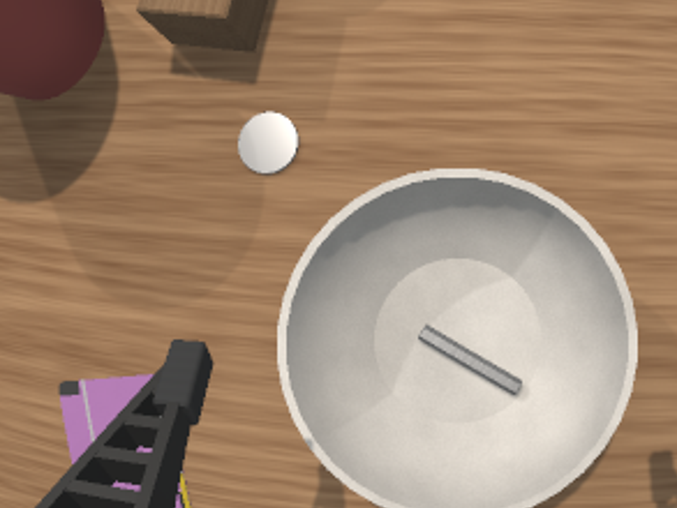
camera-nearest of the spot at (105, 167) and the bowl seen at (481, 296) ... the bowl seen at (481, 296)
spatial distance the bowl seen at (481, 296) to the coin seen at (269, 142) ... 101 mm
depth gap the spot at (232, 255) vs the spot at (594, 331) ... 46 mm
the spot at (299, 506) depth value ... 241 mm
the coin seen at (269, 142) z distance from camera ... 250 mm
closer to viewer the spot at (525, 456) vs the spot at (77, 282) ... the spot at (525, 456)
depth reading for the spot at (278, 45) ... 255 mm
